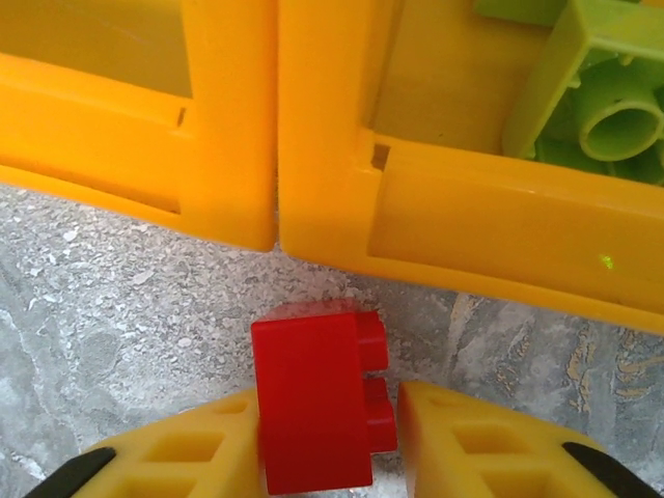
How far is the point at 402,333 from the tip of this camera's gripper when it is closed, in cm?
2.4

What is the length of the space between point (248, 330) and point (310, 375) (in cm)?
3.8

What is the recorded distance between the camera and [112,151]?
66 millimetres

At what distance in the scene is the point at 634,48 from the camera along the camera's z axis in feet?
0.215

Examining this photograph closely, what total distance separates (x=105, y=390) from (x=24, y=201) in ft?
0.182

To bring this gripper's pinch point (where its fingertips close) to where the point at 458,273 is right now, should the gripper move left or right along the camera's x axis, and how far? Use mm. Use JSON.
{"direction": "right", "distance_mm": 20}

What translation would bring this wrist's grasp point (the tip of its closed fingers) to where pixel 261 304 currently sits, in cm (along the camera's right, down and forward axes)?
(-2.0, -2.1, 1.2)

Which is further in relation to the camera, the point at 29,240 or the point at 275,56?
the point at 29,240

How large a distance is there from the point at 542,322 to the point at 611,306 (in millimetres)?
35

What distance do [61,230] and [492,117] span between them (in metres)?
0.115

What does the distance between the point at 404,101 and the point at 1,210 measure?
0.111 metres

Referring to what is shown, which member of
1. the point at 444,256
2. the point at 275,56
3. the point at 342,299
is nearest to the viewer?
the point at 275,56

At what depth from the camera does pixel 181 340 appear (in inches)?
4.17

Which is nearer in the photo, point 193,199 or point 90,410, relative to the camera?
point 193,199

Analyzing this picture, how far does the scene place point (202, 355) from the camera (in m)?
0.105

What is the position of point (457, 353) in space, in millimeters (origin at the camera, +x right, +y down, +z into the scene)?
(31, 26, 102)

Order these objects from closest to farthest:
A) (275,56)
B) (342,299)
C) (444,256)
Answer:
1. (275,56)
2. (444,256)
3. (342,299)

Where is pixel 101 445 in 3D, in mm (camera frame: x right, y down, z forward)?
(-38, 32, 65)

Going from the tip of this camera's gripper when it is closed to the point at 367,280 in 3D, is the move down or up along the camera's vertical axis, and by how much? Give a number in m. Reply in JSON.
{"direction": "up", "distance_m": 0.027}

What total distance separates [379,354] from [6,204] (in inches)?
4.23

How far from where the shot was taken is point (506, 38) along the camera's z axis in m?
0.097

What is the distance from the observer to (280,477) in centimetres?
7.1

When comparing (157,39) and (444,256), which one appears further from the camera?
(157,39)

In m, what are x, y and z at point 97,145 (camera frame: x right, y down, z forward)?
(-0.039, -0.017, 0.065)

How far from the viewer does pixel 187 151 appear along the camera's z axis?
0.061 meters

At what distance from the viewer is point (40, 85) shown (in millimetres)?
62

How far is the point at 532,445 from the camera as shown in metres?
0.062
